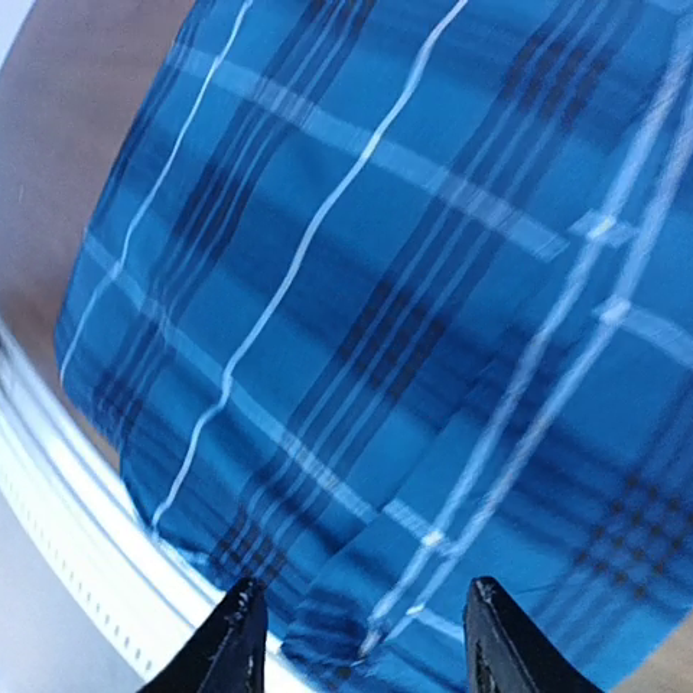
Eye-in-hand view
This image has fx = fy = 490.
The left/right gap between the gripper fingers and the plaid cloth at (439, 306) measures 2.8cm right.
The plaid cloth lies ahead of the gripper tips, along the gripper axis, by 10.9cm.
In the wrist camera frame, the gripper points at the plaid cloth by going up.
